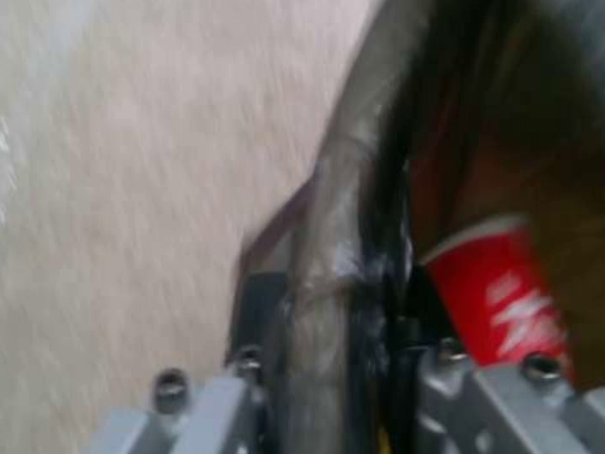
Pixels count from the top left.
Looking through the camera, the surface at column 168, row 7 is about 45.8 centimeters away.
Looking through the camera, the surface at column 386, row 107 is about 11.9 centimeters away.
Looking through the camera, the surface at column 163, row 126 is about 39.1 centimeters away.
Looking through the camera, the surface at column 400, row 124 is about 12.2 centimeters away.
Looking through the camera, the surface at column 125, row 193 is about 35.9 centimeters away.
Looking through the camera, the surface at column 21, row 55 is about 41.3 centimeters away.
